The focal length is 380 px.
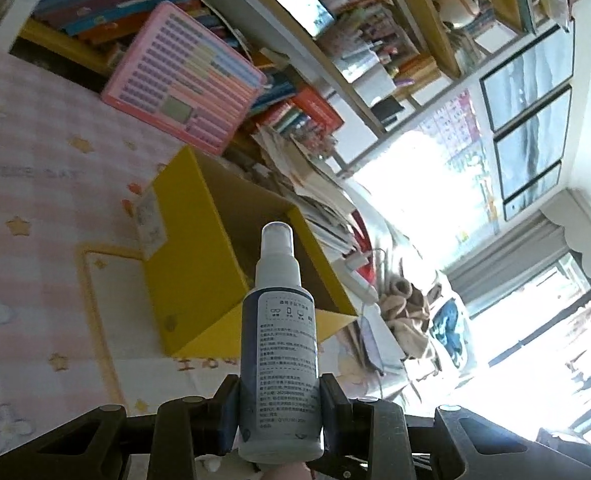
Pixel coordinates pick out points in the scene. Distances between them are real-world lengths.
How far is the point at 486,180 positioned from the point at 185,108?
85.06 inches

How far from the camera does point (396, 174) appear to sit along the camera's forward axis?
1809 millimetres

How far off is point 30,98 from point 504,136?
2.183 meters

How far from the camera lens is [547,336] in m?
3.368

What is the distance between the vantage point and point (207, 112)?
74.0 cm

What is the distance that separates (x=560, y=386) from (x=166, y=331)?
4431 millimetres

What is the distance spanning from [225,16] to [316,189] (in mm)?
480

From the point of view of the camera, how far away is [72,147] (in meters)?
0.432

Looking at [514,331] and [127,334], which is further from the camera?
[514,331]

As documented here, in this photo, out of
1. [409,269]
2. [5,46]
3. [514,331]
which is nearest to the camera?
[5,46]

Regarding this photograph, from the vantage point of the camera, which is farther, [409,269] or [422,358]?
[409,269]

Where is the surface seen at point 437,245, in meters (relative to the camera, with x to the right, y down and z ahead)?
(1.122, 0.024, 2.860)

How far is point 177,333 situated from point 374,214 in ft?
4.953

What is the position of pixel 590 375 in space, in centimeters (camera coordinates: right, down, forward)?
(332.9, 135.3, 306.3)

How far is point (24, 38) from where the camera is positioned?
1.435ft

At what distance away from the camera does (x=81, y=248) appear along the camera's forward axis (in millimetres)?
345

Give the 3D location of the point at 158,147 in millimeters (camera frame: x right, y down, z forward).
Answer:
(-239, -169, 627)

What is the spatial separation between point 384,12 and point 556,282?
3779 millimetres

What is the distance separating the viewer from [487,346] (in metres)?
3.636

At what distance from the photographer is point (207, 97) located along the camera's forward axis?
72.2 centimetres

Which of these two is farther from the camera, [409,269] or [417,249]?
[417,249]

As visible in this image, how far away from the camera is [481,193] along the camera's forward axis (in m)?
2.429

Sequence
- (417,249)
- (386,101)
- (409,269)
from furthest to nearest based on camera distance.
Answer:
(417,249) > (409,269) > (386,101)
